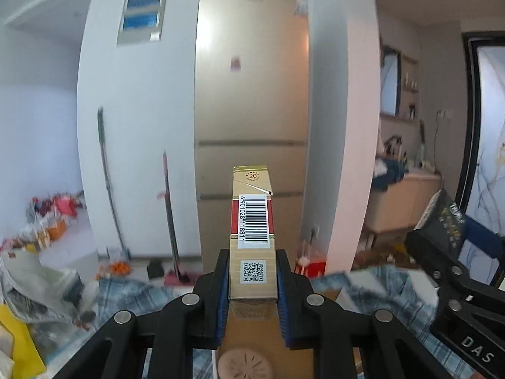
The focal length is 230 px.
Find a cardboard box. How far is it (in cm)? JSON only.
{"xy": [253, 270], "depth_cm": 10.0}
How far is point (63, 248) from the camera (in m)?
1.611
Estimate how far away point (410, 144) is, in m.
1.676
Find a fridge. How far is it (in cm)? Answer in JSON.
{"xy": [253, 43], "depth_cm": 83.1}
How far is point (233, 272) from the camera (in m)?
0.099
